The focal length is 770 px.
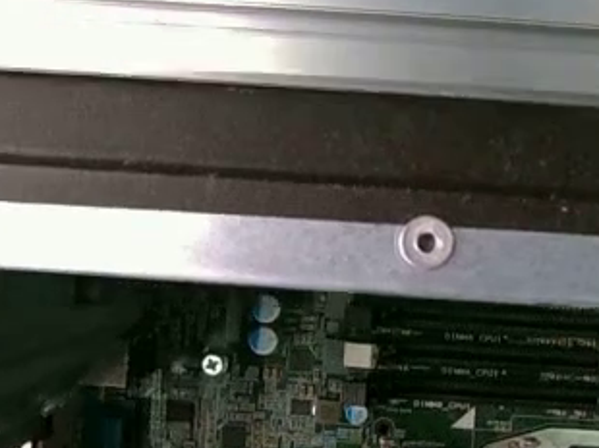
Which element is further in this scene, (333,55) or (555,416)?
(333,55)

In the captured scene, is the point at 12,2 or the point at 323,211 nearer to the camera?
the point at 323,211

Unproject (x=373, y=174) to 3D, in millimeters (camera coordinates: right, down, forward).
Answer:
(7, -5, 70)

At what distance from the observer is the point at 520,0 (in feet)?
0.802

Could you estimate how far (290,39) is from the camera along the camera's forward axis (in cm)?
25.6

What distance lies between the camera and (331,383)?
21.9cm

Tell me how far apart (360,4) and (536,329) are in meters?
0.119

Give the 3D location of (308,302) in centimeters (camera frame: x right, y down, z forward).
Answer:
(0.3, 2.2, 22.0)

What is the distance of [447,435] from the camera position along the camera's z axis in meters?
0.215

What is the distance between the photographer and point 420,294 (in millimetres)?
71

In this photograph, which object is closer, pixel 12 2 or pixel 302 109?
pixel 302 109

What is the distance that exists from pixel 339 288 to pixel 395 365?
0.491ft

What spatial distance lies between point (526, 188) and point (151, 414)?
0.177 meters

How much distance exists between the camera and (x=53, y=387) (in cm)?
15.2

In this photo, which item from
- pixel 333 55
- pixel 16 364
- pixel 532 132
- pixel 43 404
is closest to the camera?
pixel 532 132

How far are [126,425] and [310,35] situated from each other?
0.443 feet

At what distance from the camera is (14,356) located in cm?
12.1

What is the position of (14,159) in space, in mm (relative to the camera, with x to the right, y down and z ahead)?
(-26, -6, 74)

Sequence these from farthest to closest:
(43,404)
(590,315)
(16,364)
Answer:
1. (590,315)
2. (43,404)
3. (16,364)

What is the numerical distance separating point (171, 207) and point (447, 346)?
155mm

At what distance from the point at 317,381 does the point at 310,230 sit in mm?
154

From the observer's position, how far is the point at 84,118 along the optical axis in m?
0.073

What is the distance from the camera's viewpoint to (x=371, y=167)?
0.070 meters
